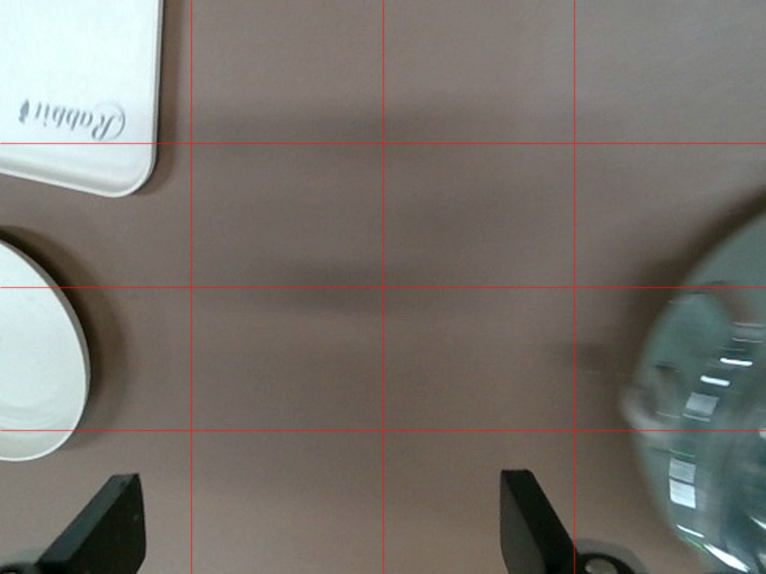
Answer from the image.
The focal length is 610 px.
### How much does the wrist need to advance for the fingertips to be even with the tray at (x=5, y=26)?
I'd say 10.7 inches.

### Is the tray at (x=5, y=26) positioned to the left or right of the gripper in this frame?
Looks like left.

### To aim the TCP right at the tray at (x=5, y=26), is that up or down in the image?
Camera frame says up.

